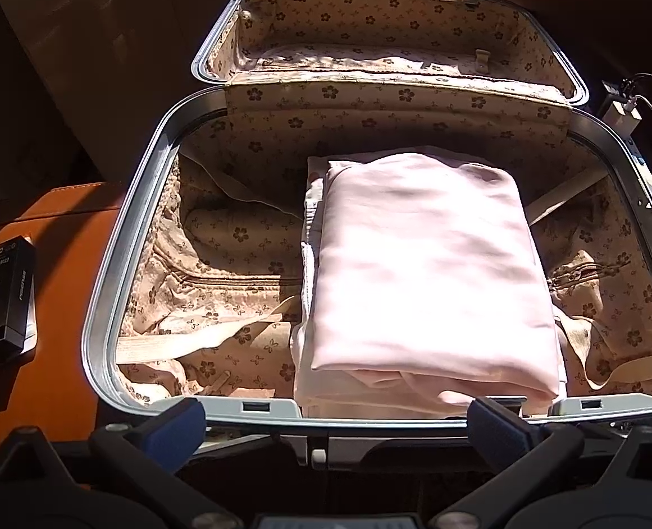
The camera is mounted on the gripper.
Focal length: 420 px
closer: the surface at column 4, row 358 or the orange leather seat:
The surface at column 4, row 358
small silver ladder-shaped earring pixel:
Small silver ladder-shaped earring not visible
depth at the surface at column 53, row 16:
26 inches
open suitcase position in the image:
column 107, row 270
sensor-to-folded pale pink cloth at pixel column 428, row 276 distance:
13 inches
